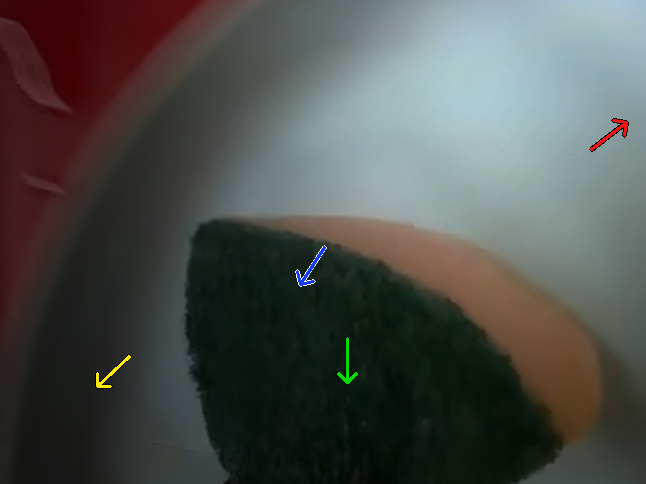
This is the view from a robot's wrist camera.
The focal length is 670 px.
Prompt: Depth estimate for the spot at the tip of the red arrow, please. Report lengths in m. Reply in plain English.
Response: The range from the camera to the spot at the tip of the red arrow is 0.105 m.

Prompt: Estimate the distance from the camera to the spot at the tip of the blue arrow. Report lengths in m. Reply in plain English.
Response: The spot at the tip of the blue arrow lies at roughly 0.079 m from the camera.

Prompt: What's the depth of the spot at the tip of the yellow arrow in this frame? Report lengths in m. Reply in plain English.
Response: The spot at the tip of the yellow arrow sits 0.102 m from the camera.

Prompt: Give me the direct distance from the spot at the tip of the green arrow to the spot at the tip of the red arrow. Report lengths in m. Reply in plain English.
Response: The actual distance between the spot at the tip of the green arrow and the spot at the tip of the red arrow is close to 0.061 m.

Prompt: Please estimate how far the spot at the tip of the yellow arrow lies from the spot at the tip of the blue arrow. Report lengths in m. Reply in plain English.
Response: From the spot at the tip of the yellow arrow to the spot at the tip of the blue arrow it is 0.044 m.

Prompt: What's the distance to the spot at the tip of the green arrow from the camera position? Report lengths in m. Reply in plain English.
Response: The spot at the tip of the green arrow is at a depth of 0.078 m.

